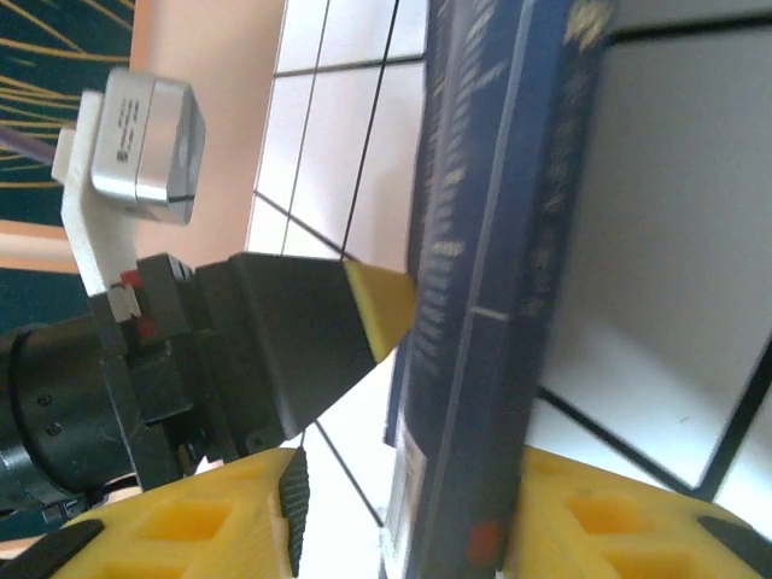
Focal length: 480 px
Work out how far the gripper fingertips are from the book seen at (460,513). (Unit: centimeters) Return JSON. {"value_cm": 2.3}
